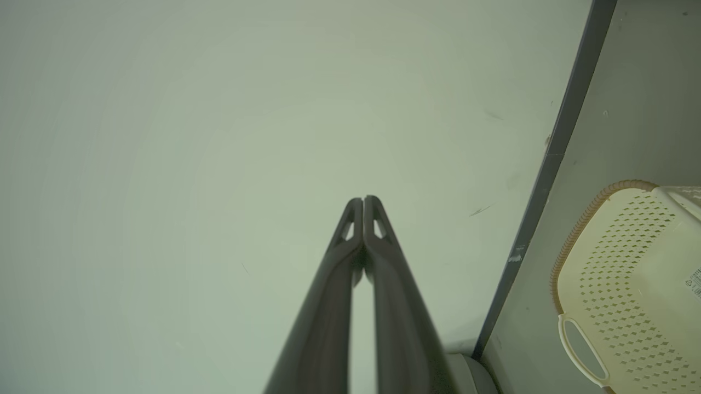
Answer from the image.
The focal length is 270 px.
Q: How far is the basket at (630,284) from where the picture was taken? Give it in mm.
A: 440
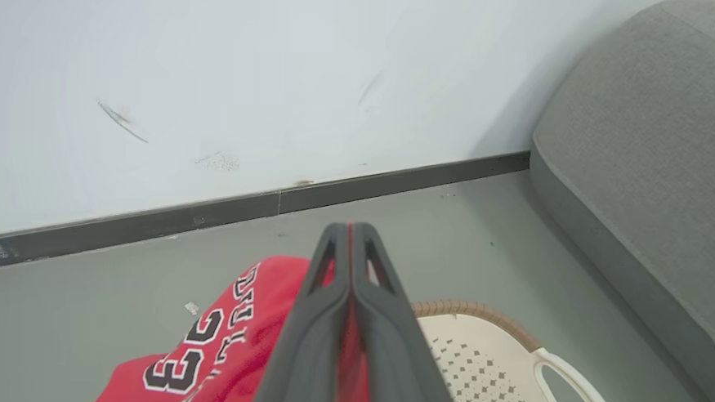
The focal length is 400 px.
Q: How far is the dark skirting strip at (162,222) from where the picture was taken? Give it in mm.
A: 472
